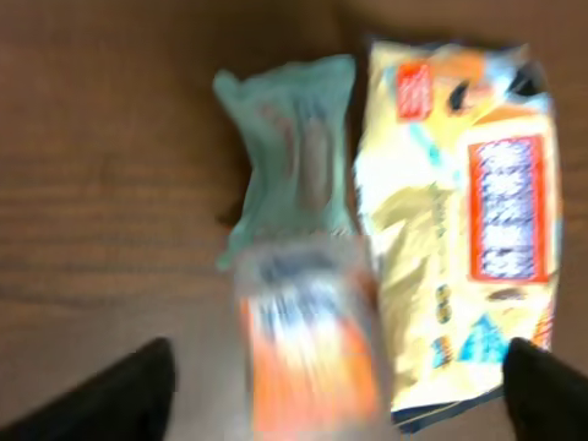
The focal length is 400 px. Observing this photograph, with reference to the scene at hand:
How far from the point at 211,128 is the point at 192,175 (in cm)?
2.9

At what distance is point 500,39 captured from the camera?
25.8cm

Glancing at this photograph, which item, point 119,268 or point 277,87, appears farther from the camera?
point 119,268

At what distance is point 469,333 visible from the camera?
20.7 centimetres

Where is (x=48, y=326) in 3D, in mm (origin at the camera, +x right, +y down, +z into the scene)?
(-130, 57, 225)

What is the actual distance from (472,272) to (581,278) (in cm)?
12.7

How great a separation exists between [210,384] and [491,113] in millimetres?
220

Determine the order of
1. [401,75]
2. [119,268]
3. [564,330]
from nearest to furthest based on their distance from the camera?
1. [401,75]
2. [119,268]
3. [564,330]

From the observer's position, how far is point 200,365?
23.7 cm

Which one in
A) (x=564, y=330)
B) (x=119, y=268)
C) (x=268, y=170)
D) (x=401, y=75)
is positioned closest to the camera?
(x=401, y=75)

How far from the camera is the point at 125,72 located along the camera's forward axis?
8.92 inches

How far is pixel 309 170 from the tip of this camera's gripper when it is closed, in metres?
0.127

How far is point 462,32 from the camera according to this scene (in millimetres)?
254

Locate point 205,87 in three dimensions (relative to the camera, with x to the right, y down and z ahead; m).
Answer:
(-0.050, -0.076, 0.233)

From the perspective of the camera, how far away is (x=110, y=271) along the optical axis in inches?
9.01

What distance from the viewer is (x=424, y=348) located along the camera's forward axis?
19.6cm

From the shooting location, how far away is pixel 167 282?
0.233 metres

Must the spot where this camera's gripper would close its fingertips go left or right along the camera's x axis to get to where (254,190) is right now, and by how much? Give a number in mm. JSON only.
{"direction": "left", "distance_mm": 29}

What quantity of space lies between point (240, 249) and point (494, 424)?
21.9 centimetres

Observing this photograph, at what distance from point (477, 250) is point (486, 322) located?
0.131ft

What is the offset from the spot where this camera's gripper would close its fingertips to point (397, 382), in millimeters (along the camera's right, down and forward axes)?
(42, 47, 98)

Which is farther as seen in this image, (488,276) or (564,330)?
(564,330)

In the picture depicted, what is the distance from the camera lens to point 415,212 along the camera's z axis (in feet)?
0.731

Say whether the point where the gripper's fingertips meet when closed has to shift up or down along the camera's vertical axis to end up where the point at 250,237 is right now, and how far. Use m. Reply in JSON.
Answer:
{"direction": "up", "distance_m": 0.025}

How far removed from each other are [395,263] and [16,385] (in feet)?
0.695

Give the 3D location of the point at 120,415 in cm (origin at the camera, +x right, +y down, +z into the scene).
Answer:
(-3.2, 3.6, 7.6)
